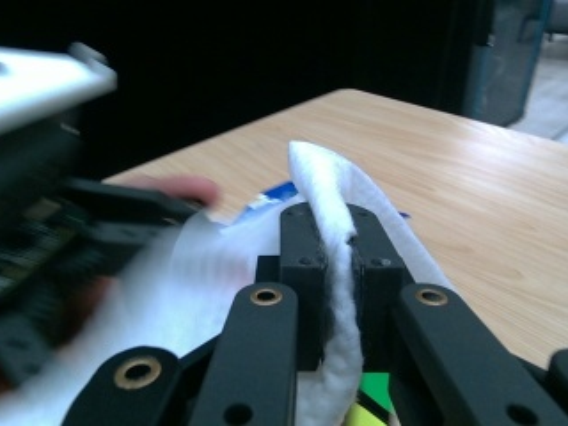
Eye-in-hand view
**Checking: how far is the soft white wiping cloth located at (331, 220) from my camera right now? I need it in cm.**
9.4

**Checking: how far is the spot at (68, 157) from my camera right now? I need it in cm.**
11.9

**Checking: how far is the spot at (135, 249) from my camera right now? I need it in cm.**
13.8

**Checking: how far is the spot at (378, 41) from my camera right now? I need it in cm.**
143.9

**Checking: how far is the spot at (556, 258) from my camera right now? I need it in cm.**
29.9

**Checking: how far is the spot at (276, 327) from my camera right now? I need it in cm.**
6.2

